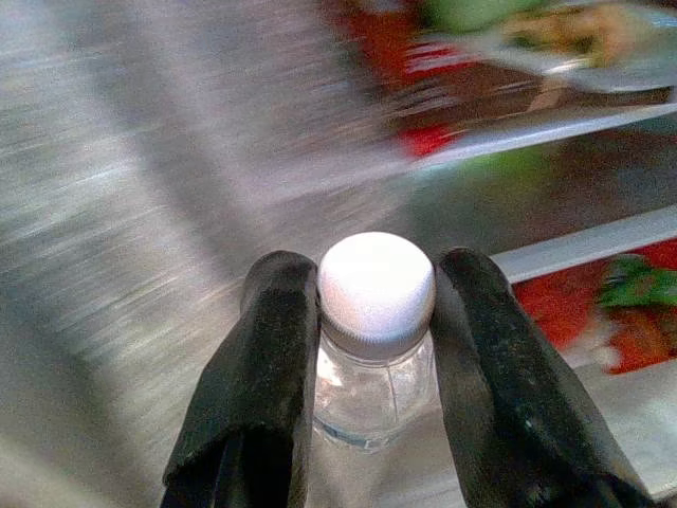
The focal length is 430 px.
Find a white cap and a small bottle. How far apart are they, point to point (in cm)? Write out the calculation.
White cap: at (374, 277), depth ~ 9.1 cm
Small bottle: at (374, 383), depth ~ 10.4 cm
Offset across the image ~ 2.7 cm
Depth offset = 10.4 - 9.1 = 1.3 cm
Straight-line distance = sqrt(offset across the image**2 + depth offset**2) = sqrt(2.7**2 + 1.3**2) = 3.0 cm
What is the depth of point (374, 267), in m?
0.092
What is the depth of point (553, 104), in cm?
24.6
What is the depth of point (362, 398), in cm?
10.8
